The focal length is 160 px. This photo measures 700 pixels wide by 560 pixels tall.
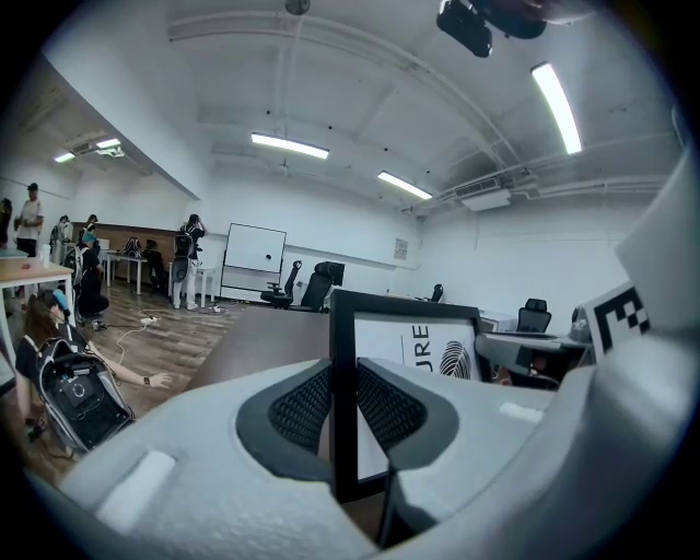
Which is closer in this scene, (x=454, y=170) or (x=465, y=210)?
(x=454, y=170)

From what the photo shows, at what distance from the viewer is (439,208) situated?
13.959 feet

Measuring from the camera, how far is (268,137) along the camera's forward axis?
1.873m

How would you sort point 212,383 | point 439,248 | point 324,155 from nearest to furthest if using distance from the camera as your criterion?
point 212,383 < point 324,155 < point 439,248

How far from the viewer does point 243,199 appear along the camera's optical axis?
123.17 inches

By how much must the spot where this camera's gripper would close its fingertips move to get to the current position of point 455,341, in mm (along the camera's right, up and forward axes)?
(114, -19, 49)

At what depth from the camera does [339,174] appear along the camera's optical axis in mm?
3483

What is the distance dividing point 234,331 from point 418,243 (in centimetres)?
525.6

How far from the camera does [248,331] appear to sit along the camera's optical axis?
2.025 ft

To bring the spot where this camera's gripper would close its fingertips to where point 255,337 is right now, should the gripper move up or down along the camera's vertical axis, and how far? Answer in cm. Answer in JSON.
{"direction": "down", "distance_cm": 18.5}

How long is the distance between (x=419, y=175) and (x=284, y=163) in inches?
113.49

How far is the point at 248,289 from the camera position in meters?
3.306

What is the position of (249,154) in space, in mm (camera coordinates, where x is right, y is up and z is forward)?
(-2065, 2632, 2745)

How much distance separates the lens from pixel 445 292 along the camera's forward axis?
151.72 inches

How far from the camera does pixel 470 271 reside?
3299 millimetres

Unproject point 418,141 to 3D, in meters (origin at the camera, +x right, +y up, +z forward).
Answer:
(1.269, 2.415, 2.300)

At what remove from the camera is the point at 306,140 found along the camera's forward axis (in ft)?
8.395

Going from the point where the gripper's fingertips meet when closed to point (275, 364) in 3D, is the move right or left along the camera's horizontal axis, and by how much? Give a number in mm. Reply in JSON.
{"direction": "left", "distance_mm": 226}

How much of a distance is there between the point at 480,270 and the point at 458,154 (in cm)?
244.2

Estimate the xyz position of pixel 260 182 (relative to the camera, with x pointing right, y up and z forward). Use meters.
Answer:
(-1.960, 2.190, 3.224)

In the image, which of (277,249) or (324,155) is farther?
(277,249)

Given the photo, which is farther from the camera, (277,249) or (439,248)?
(439,248)

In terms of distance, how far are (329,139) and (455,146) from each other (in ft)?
7.454

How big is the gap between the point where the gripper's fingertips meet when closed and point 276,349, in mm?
541

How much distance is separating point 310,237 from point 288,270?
91.3cm

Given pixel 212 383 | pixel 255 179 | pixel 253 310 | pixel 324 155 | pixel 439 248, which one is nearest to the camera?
pixel 212 383

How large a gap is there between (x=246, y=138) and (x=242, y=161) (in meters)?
0.631
